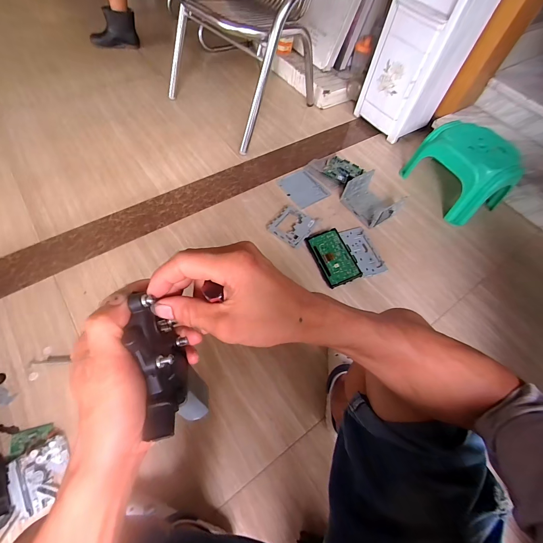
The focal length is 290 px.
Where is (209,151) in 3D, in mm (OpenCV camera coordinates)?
(-258, -504, 1195)

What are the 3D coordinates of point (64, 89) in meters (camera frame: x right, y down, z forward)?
(-0.950, -0.835, 1.309)

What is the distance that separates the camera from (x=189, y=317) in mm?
224

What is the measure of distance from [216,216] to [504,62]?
1191 mm

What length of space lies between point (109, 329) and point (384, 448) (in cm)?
34.6

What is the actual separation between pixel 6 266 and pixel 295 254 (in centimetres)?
90.4

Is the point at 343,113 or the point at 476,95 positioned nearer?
the point at 476,95

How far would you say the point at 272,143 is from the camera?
124.5 centimetres

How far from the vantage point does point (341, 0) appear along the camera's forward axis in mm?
1196

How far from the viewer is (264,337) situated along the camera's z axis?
0.737 feet

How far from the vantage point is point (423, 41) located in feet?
3.14

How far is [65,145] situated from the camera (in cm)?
113.5

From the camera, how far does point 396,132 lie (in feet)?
3.93

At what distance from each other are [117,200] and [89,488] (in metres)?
1.04

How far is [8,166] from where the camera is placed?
1065 millimetres

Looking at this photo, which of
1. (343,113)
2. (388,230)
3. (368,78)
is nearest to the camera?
(388,230)

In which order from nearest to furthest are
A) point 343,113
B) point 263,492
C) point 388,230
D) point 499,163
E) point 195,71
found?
point 263,492 < point 499,163 < point 388,230 < point 343,113 < point 195,71

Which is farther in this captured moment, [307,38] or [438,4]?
[307,38]

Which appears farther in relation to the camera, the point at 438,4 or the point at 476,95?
the point at 476,95

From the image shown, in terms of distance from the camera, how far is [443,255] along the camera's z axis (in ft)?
3.32

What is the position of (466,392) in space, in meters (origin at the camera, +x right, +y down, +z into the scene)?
(0.183, 0.114, 0.269)

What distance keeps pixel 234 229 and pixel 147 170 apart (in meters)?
0.43

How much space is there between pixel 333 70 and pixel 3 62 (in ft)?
5.15
